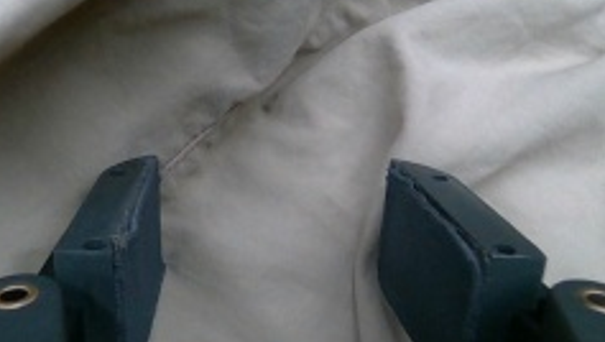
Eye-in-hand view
Question: What's the z-distance of the point at (463, 200) from the camera?
Answer: 0.093 metres

Question: Between the point at (197, 289) and the point at (113, 223), how far is it?
Answer: 0.049 metres

Question: What is the distance between the camera and the point at (560, 37)?
Answer: 0.174 metres

Question: How much larger is the depth of the point at (197, 289) than that of the point at (419, 335)?
Answer: 0.031 metres

Question: Which is nearer in depth, the point at (77, 144) or the point at (437, 312)?
Answer: The point at (437, 312)

Question: What's the distance from my viewpoint to the point at (113, 223)?
Answer: 0.078 metres

